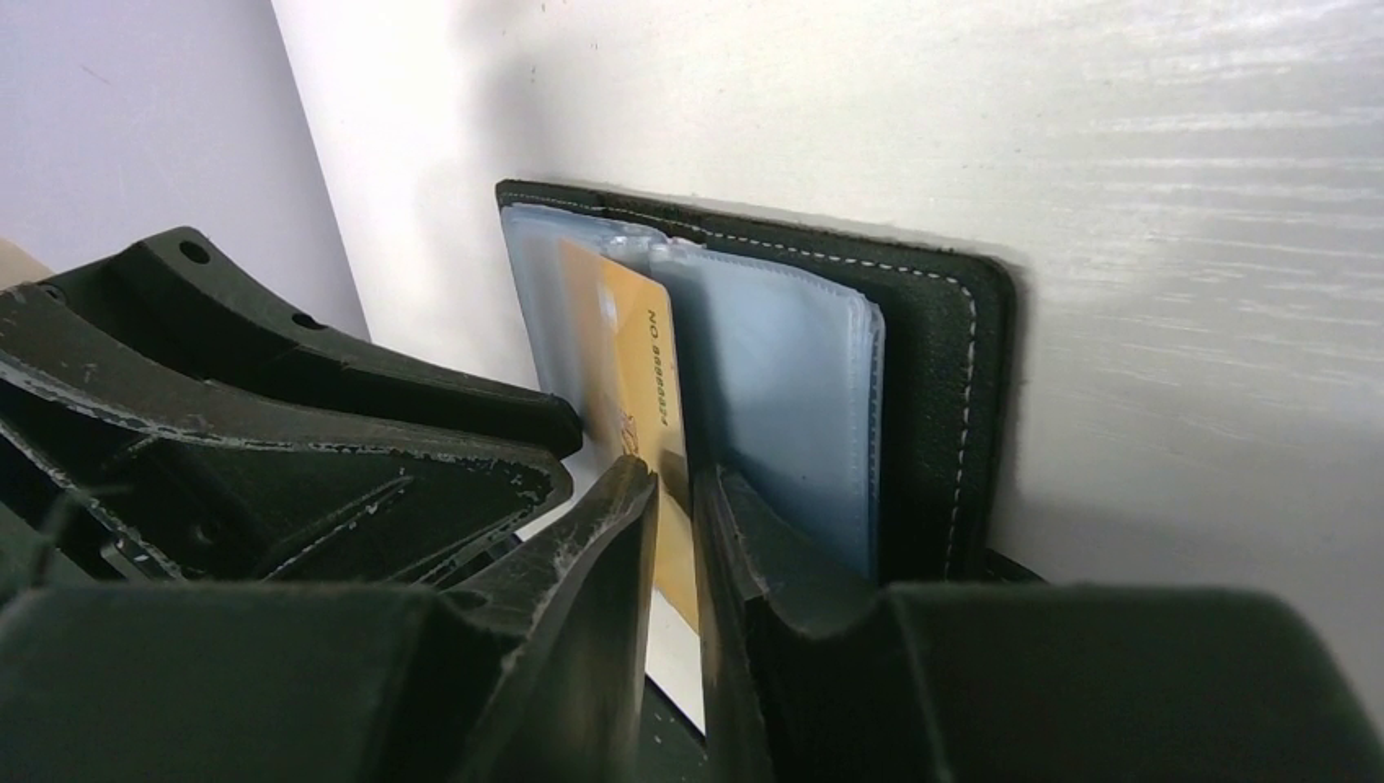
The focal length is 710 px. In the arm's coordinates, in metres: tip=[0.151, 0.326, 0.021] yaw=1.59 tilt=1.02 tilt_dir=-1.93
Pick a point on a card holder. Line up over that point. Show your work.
Card holder: pixel (939, 292)
Spot straight below the gripper: (674, 474)
Gap right in the picture ~ 0.047 m
Gap up in the picture ~ 0.057 m
Picture right, in the arm's axes = (cos(yaw), sin(yaw)) = (cos(1.59), sin(1.59)) = (-0.019, 1.000)
Picture up, in the arm's axes = (-sin(yaw), cos(yaw)) = (-1.000, -0.019)
Move = gap right * picture right + gap up * picture up = 0.047 * (-0.019, 1.000) + 0.057 * (-1.000, -0.019) = (-0.058, 0.046) m
Goal = tip + move = (0.151, 0.326) + (-0.058, 0.046) = (0.093, 0.372) m
Length of the move = sqrt((-0.058)**2 + 0.046**2) = 0.074 m
Already lined up (within 0.02 m)? 0.074 >= 0.02, so no
